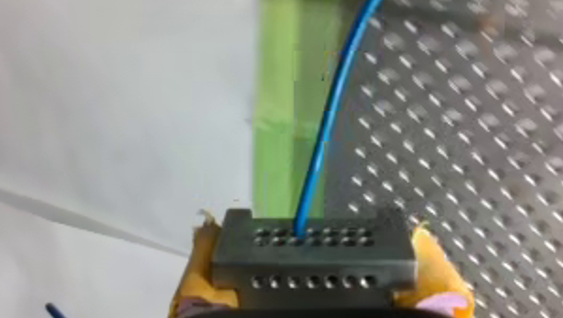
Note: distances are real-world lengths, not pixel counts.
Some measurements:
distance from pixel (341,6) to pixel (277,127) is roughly 8.6 centimeters
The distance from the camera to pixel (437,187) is 34.2 centimeters.
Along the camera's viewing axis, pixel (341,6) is 32.3 centimeters out.
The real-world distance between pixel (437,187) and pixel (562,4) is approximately 12.1 centimeters.
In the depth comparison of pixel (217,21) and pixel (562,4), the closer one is pixel (562,4).
